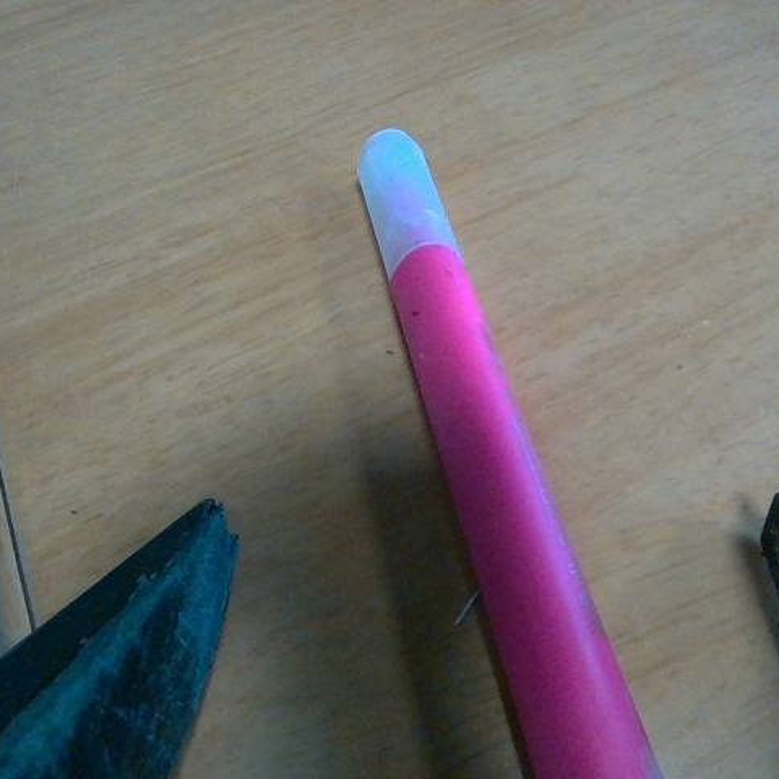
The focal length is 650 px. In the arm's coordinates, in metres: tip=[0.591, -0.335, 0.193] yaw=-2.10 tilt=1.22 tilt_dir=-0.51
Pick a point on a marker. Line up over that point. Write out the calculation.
Marker: pixel (578, 718)
Going straight down, the gripper lands at: (490, 516)
Offset right in the image ≈ 0.009 m
Offset up in the image ≈ -0.031 m
Image right, in the arm's axes = (cos(yaw), sin(yaw)) = (cos(-2.10), sin(-2.10)) = (-0.505, -0.863)
Image up, in the arm's axes = (-sin(yaw), cos(yaw)) = (0.863, -0.505)
Move = offset right × image right + offset up × image up = 0.009 × (-0.505, -0.863) + (-0.031) × (0.863, -0.505) = (-0.031, 0.008) m
Goal = tip + move = (0.591, -0.335) + (-0.031, 0.008) = (0.560, -0.327) m
Distance to move = √((-0.031)² + 0.008²) = 0.032 m
Lined up before moving (within 0.02 m)? 0.032 ≥ 0.02, so no
